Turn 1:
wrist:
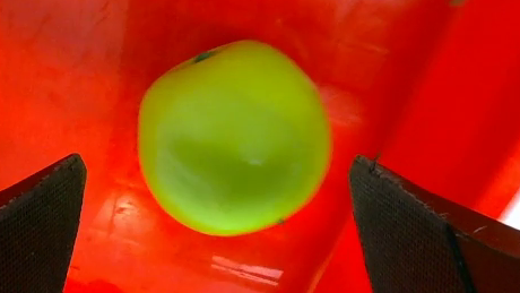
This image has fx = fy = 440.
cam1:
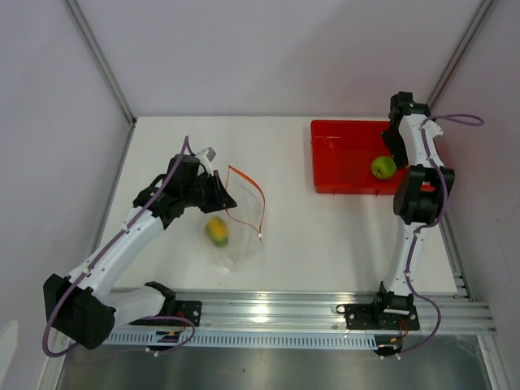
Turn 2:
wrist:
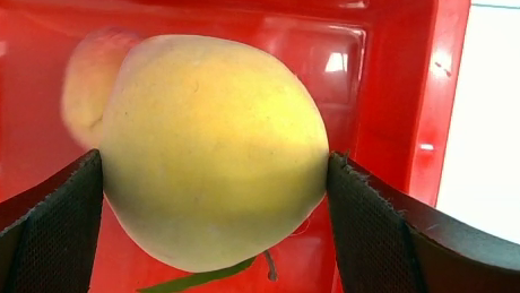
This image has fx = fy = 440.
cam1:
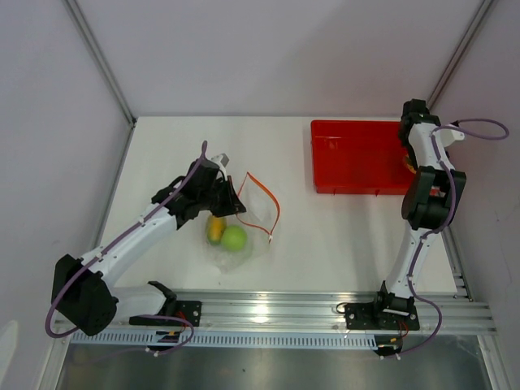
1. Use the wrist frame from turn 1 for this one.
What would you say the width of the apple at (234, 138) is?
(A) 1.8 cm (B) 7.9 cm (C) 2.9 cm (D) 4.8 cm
B
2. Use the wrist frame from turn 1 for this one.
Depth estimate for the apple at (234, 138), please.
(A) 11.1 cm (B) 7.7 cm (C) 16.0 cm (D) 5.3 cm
C
